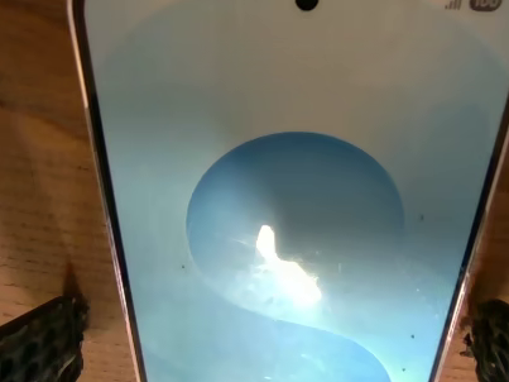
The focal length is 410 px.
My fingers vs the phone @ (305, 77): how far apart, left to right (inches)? Right: 0.2 in
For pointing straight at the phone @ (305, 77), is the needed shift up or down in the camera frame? Up
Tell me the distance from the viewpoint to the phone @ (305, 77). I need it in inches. Around 2.6 in
